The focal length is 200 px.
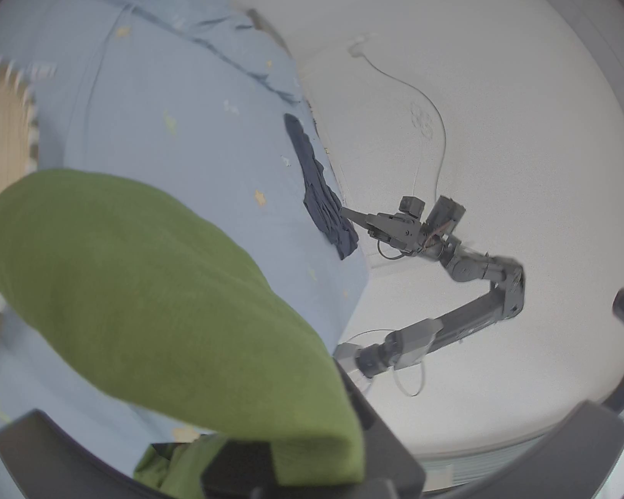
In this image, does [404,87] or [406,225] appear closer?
[406,225]

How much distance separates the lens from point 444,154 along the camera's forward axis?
2.762 feet

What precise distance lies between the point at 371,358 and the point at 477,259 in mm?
355

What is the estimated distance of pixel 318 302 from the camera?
20.28 inches

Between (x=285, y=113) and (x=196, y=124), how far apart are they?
0.479 m

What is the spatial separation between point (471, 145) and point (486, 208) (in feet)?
1.078

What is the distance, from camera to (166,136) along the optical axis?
237mm

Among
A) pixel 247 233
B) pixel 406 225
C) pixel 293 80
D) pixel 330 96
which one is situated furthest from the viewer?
pixel 330 96

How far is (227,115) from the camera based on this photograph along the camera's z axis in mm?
380

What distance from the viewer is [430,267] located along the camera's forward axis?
3.140 feet

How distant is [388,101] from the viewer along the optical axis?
895mm

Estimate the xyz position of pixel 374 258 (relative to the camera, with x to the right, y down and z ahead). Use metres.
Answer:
(0.349, 0.052, 1.079)

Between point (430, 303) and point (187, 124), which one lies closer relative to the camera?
point (187, 124)

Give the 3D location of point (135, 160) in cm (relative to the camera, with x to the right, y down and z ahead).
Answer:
(-22.6, -11.6, 19.0)

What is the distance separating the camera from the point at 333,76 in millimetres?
979

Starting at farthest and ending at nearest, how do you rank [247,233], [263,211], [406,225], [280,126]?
[280,126], [263,211], [247,233], [406,225]

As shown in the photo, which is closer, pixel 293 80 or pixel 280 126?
pixel 280 126

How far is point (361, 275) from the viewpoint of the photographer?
3.165 ft

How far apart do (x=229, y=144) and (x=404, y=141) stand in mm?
921

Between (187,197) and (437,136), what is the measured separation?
1.127 meters

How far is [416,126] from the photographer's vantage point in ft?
2.847

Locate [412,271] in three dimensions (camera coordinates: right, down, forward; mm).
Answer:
(541, 120, 1001)

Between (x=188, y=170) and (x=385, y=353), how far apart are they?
58.2 cm
